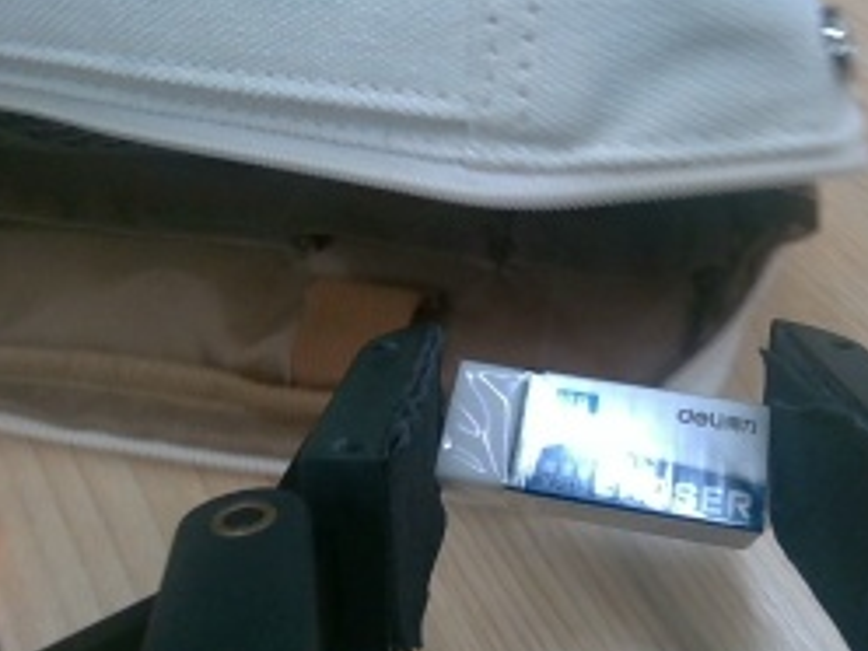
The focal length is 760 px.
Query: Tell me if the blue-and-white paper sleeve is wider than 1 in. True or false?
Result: false
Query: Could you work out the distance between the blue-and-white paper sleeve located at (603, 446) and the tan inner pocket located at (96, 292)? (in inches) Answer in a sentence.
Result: It's about 5.4 in.
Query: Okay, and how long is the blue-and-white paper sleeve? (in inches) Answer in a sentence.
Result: It comes to about 1.1 in.
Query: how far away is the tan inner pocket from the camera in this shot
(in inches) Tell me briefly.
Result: Somewhere near 6.7 in.
